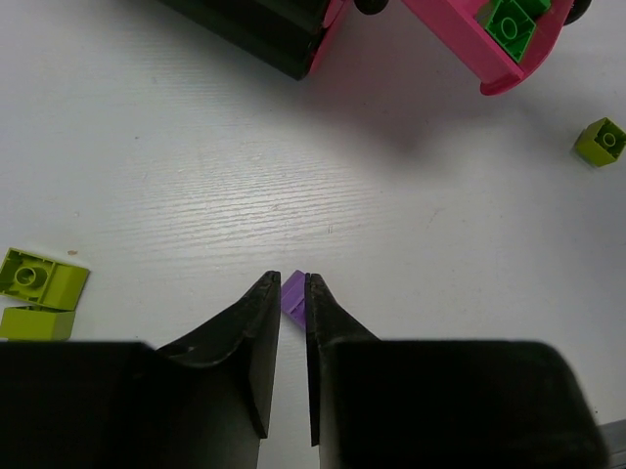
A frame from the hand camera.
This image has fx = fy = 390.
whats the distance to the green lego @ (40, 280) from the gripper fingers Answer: 21.4 cm
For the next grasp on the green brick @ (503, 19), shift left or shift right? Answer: right
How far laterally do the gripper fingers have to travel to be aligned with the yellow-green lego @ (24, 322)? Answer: left: 17.8 cm
